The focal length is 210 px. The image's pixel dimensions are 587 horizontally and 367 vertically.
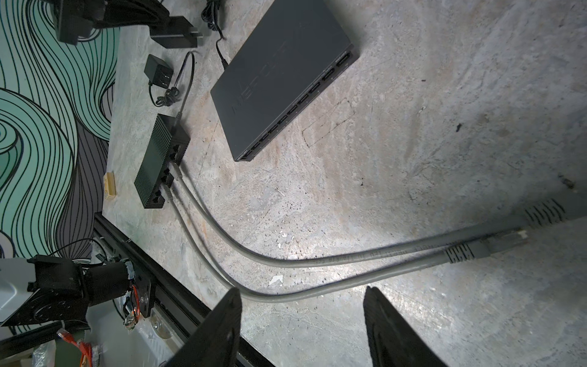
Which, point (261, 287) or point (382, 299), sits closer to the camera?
point (382, 299)

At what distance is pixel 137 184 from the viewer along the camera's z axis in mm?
373

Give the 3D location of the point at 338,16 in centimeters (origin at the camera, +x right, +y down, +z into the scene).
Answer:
(3.4, -14.5, 19.5)

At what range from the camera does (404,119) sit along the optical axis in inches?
6.33

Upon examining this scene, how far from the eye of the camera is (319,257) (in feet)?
0.645

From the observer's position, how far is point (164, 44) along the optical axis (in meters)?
0.297

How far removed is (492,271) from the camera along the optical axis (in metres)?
0.130

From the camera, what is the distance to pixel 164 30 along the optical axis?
0.276 meters

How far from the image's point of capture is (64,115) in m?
0.521

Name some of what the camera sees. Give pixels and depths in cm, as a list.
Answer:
- smaller ribbed switch [155, 162]: 33.9 cm

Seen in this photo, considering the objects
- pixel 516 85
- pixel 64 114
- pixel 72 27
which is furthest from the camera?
pixel 64 114

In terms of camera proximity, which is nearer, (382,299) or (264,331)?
(382,299)

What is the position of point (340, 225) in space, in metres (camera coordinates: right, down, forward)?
(0.035, 0.038, 0.186)

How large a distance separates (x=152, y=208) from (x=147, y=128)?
15.5cm

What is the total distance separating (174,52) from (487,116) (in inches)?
18.06

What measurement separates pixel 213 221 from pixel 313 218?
16.3 centimetres

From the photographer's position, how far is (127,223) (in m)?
0.461

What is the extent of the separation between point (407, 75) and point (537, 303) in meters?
0.158
